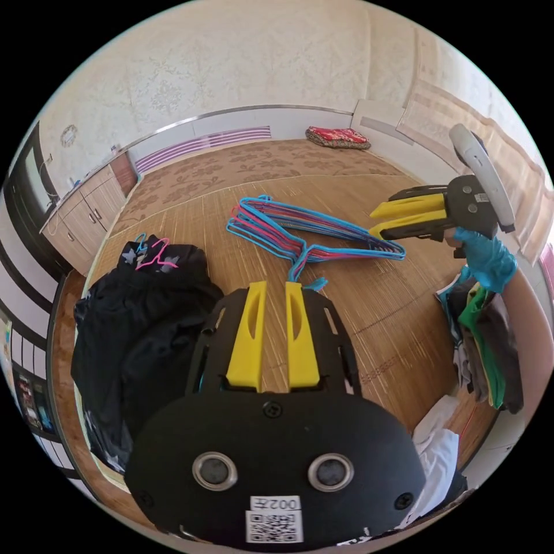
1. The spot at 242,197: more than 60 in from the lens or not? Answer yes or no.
No.
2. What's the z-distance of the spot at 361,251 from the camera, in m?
Approximately 0.362 m.
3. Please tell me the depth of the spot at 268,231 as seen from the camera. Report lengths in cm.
It's 44.5 cm away.
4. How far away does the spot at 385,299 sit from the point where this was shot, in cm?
38.6 cm from the camera.
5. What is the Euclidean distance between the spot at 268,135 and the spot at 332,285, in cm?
The distance is about 175.4 cm.
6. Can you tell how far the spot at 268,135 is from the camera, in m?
1.278 m or so.
